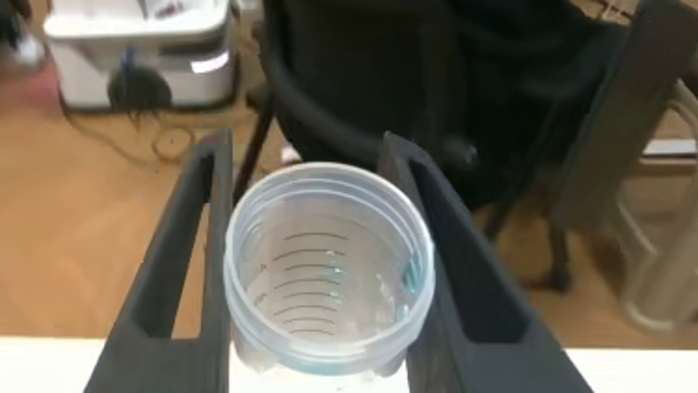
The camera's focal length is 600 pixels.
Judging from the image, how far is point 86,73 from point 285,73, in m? 1.033 m
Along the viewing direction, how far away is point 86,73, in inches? 69.3 in
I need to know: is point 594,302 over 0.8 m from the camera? Yes
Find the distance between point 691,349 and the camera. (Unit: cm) 128.9 cm
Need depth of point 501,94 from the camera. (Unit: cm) 79.9 cm
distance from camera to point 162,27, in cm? 171.7 cm
